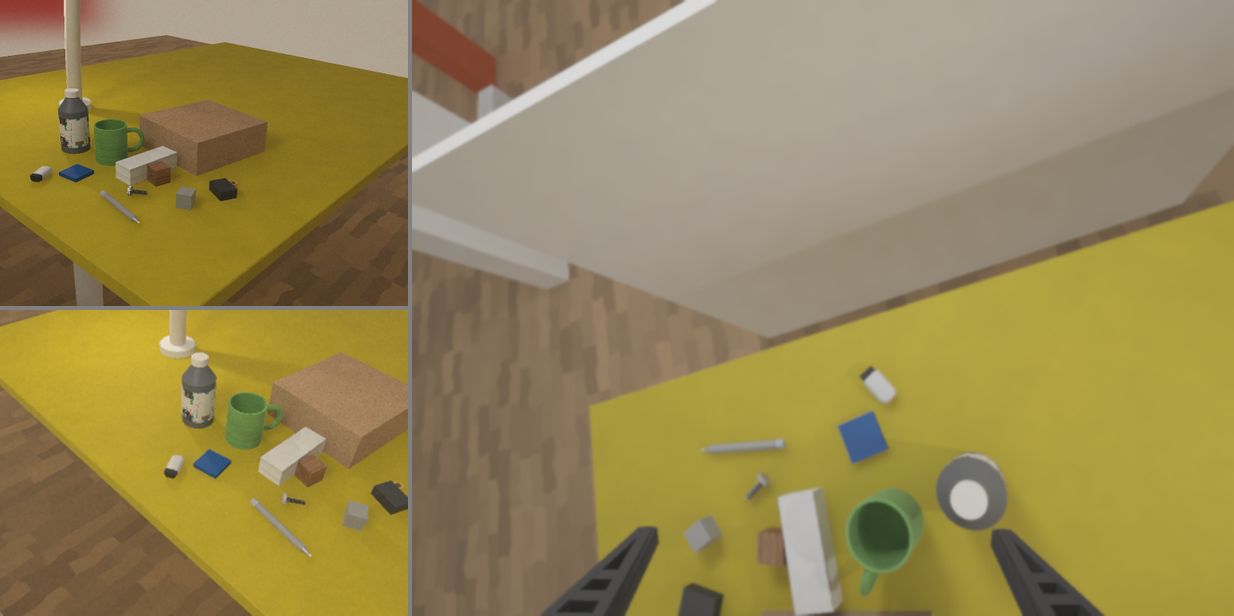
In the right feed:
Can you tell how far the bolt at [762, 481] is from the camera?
The distance between the lens and the bolt at [762, 481] is 584 mm.
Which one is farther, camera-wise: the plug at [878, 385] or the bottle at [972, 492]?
Of the two, the plug at [878, 385] and the bottle at [972, 492], the farther is the plug.
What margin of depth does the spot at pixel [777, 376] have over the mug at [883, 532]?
The spot at pixel [777, 376] sits deeper in the scene than the mug at [883, 532], by 96 mm.
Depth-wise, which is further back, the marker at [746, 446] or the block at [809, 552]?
Of the marker at [746, 446] and the block at [809, 552], the more remote from the camera is the marker.
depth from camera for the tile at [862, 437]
Measured from the camera, the tile at [862, 437] is 565 mm away.
